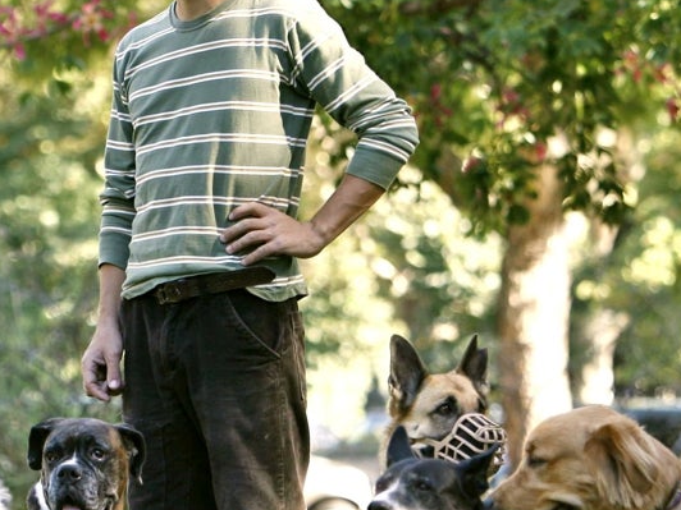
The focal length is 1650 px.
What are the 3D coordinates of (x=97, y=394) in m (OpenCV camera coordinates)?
(-0.87, 0.50, 5.88)

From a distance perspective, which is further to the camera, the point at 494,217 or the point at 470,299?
the point at 470,299

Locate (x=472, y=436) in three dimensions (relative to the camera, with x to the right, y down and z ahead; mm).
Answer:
(453, 624, 5688)

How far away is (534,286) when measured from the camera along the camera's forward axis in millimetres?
16273

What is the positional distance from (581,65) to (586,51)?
124 centimetres

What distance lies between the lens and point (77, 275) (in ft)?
54.0

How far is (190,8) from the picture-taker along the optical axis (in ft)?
18.5

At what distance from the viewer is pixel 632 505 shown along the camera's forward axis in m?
5.37

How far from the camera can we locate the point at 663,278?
30656 millimetres

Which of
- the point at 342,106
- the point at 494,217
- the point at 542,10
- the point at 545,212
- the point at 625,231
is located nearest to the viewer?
the point at 342,106

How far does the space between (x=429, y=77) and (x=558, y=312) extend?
19.6 ft

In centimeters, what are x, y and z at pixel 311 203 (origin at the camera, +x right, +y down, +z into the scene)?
(-44, -77, 2510)

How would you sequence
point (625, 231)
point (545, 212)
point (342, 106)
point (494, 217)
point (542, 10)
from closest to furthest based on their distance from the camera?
point (342, 106)
point (542, 10)
point (494, 217)
point (545, 212)
point (625, 231)

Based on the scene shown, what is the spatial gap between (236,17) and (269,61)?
191 millimetres

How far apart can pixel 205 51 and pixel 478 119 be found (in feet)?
24.0

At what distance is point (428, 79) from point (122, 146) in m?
5.24

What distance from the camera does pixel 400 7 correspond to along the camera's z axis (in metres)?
10.8

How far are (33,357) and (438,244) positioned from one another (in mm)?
21670

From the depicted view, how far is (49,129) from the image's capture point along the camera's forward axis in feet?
106

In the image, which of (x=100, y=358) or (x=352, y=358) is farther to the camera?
(x=352, y=358)

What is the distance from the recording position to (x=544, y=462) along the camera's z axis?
542cm

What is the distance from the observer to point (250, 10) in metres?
5.58

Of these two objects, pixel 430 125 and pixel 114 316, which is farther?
pixel 430 125
